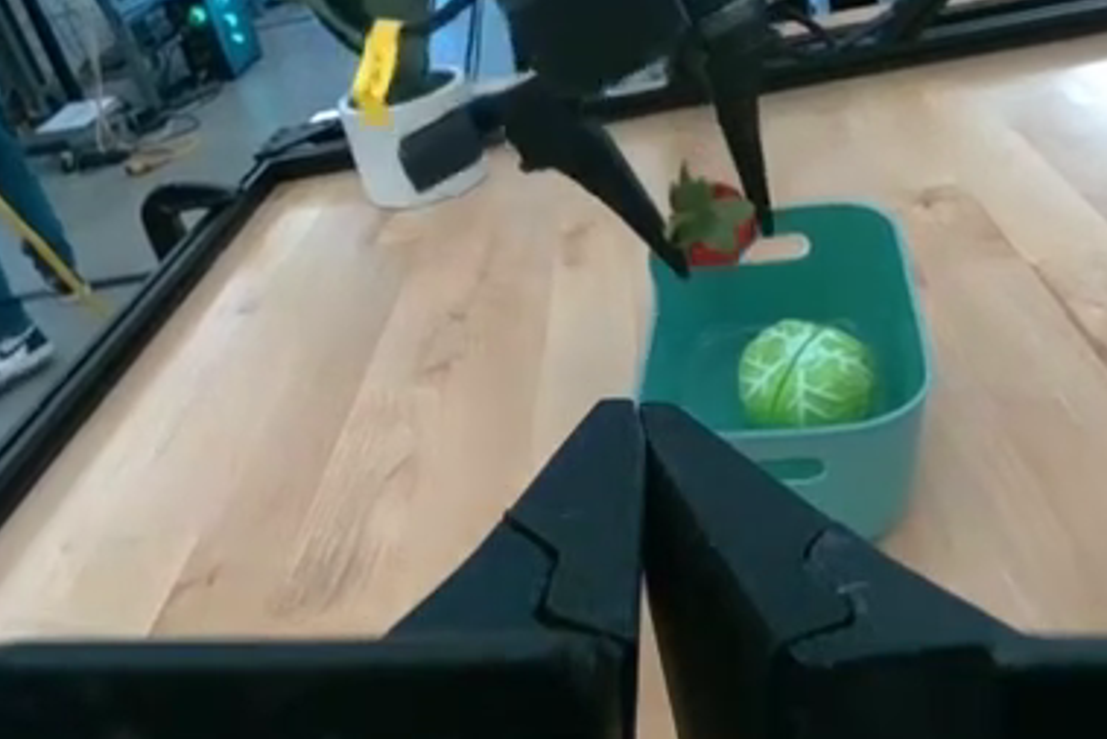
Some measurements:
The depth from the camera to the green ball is 343mm.
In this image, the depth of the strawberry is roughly 351mm.
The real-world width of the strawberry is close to 30mm.
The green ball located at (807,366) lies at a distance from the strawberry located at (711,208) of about 67mm.
